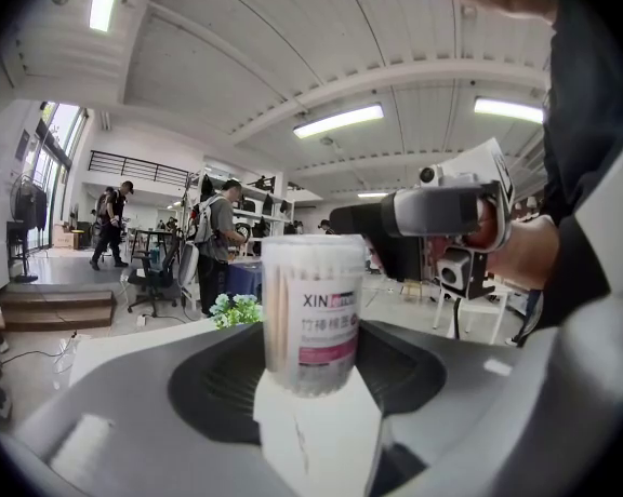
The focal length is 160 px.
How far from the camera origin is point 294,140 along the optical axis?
269.2cm

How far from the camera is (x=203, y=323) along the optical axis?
0.491 m

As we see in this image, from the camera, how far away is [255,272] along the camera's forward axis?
67.83 inches

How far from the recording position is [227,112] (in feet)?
6.051

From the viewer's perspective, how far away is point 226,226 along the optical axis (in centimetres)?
143.4

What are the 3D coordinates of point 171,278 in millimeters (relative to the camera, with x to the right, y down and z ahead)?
(-1866, 412, 1736)

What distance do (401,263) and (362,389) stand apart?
33.9 centimetres

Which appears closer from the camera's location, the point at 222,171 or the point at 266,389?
the point at 266,389

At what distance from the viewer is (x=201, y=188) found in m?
1.789

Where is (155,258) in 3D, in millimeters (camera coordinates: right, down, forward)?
(-3413, 248, 2694)

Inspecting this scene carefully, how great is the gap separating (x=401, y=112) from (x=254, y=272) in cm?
279.1

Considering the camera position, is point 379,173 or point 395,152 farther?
point 379,173

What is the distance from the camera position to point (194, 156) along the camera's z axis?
5.566 metres

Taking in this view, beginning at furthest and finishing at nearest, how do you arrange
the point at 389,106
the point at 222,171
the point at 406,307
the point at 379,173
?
1. the point at 222,171
2. the point at 379,173
3. the point at 406,307
4. the point at 389,106

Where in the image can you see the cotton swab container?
[309,310]

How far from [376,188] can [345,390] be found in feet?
17.710

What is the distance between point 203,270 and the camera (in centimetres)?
143.7

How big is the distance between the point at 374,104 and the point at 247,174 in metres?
8.461
